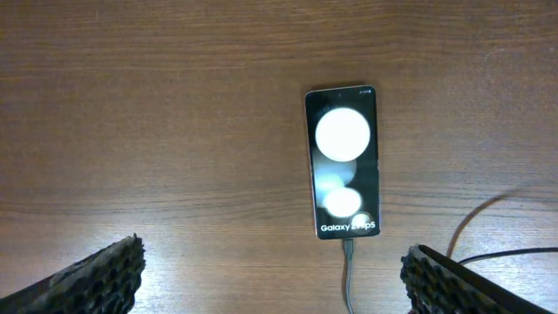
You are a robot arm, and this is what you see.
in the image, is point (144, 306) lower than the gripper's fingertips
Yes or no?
Yes.
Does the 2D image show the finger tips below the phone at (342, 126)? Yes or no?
Yes.
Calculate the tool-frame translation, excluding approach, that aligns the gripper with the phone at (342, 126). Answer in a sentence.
Aligning the claw with the phone at (342, 126) in the tool frame takes 6.4 centimetres right and 2.8 centimetres down.
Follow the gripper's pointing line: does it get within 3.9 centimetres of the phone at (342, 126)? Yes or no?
No
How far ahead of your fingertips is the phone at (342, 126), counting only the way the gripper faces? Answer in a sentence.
Counting only the direction the gripper points, the phone at (342, 126) is ahead of the jaw tips by 20.6 centimetres.
